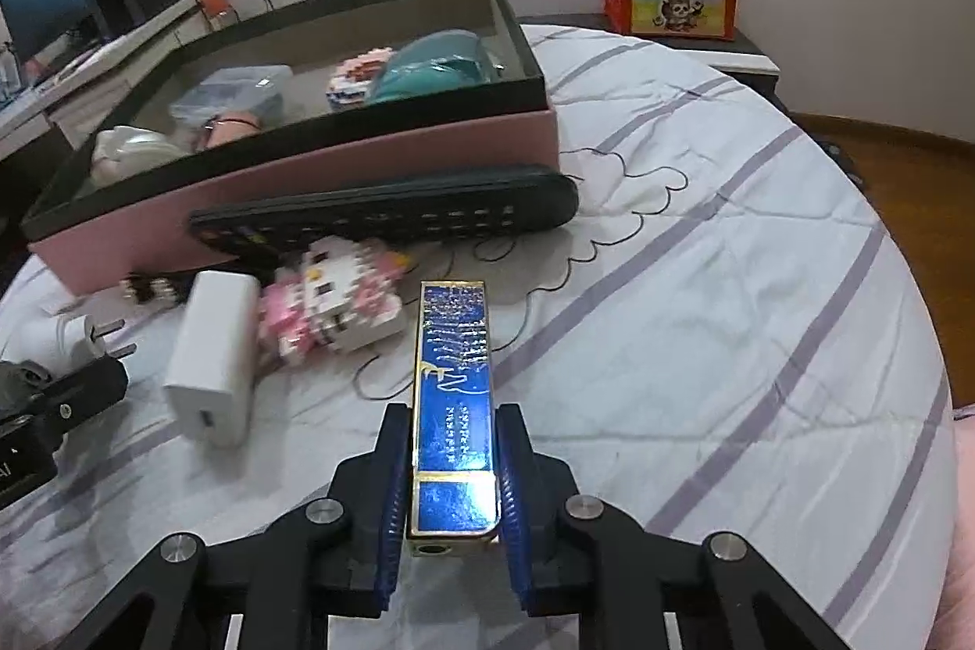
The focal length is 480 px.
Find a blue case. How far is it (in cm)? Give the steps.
Position in the image: (453, 390)
Opposite edges: (413, 411), (494, 411)
Apparent size = 494 - 413 = 81 px
Actual size: about 1.9 cm
Distance from the camera = focal length * actual size / apparent size = 480 * 1.9 / 81 = 11.3 cm
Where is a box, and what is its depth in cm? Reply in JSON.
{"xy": [301, 171], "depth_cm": 17.3}
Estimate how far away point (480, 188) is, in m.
0.156
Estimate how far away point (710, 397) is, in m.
0.128
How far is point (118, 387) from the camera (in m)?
0.151
